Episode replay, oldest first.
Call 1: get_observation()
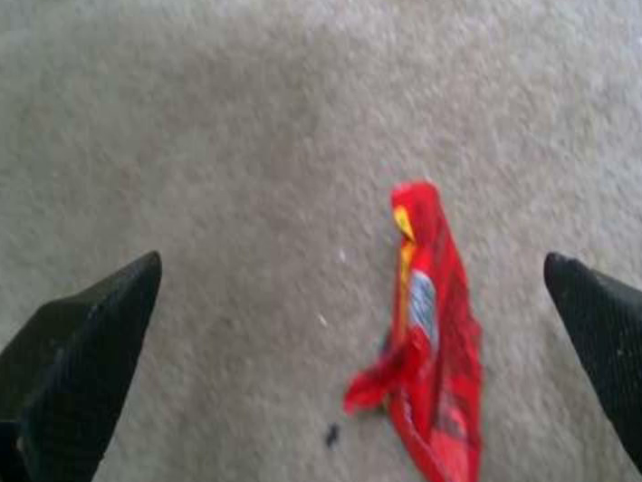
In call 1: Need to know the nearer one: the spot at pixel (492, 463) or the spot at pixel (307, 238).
The spot at pixel (492, 463)
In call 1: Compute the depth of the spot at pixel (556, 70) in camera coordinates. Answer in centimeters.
~21.0 cm
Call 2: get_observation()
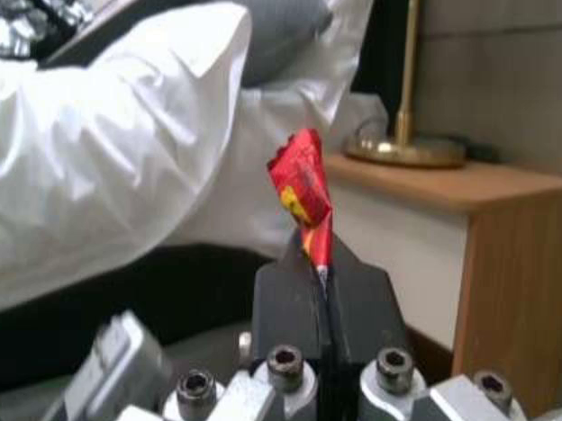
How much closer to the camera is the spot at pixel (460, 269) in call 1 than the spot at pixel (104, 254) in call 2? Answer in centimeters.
47.1 cm
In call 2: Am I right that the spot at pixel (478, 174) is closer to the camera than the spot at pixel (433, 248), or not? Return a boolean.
False
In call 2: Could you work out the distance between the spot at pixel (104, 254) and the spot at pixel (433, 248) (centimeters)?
~45.8 cm
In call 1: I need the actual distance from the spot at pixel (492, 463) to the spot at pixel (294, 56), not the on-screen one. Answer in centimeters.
~15.8 cm
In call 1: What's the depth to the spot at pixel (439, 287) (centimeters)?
~14.0 cm
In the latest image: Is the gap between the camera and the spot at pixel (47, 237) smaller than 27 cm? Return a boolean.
False
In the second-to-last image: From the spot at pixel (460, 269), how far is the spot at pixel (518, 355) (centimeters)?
~2.9 cm
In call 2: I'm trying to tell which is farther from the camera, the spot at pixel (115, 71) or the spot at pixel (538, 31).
The spot at pixel (538, 31)
